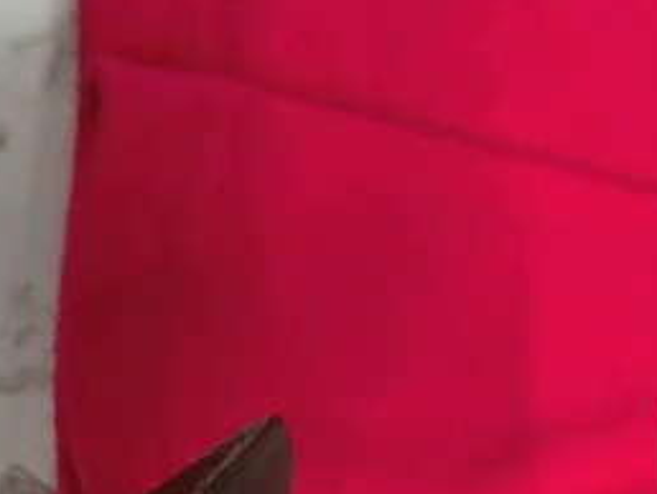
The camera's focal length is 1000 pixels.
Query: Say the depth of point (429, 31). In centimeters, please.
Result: 19.5
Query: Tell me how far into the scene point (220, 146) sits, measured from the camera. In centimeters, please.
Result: 17.7
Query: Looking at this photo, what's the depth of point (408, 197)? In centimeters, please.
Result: 19.3
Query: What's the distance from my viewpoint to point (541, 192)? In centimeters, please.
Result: 20.6
